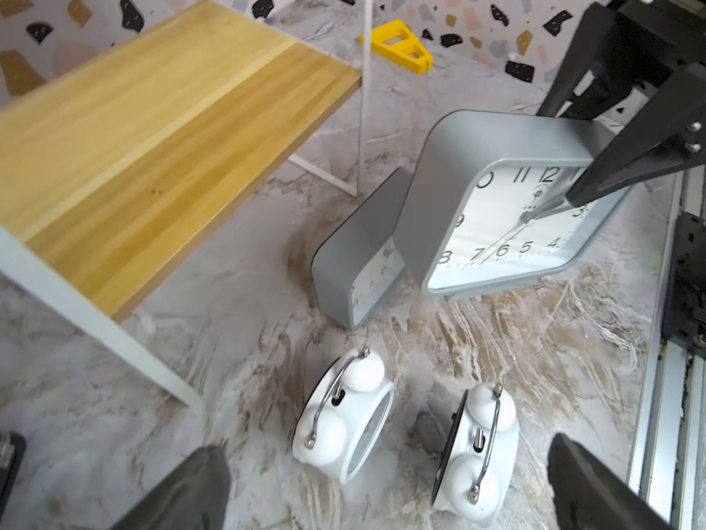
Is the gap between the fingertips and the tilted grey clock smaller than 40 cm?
yep

